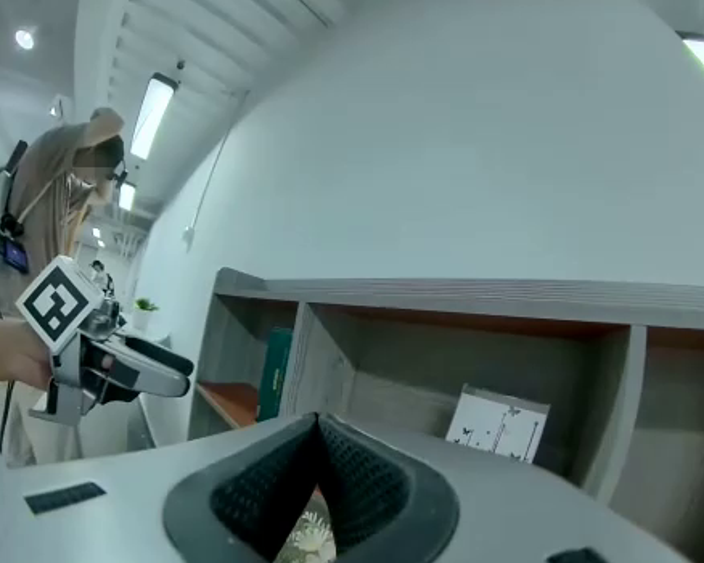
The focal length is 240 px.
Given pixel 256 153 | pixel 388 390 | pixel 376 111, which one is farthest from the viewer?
pixel 256 153

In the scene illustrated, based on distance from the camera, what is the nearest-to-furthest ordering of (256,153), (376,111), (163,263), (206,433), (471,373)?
1. (471,373)
2. (206,433)
3. (376,111)
4. (256,153)
5. (163,263)

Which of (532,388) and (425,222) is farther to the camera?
(425,222)

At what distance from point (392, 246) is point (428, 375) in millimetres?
213

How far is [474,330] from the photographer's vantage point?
0.295m

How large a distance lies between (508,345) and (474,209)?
0.194m

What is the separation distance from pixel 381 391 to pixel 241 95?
7.321 feet

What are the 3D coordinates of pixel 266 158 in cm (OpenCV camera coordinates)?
(-32.7, -49.1, 86.8)

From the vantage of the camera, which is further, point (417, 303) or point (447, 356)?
point (447, 356)

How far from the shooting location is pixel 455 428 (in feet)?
0.726

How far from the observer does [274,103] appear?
1.040m

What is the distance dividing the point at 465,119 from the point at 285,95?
97.8 cm

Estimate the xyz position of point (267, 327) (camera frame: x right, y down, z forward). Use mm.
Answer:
(-201, 109, 547)

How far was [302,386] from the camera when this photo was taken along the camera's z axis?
287 mm

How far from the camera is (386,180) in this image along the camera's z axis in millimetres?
461

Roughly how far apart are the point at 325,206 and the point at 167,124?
2529 mm

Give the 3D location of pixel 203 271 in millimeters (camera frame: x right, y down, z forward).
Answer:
(-661, -55, 963)

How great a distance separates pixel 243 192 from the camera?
907 millimetres

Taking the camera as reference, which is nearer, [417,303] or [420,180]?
[417,303]

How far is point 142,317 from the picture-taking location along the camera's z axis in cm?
93.5

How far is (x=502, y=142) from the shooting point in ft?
1.096

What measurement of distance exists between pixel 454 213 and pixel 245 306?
480 millimetres

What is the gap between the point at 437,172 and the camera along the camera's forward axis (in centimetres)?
39.6
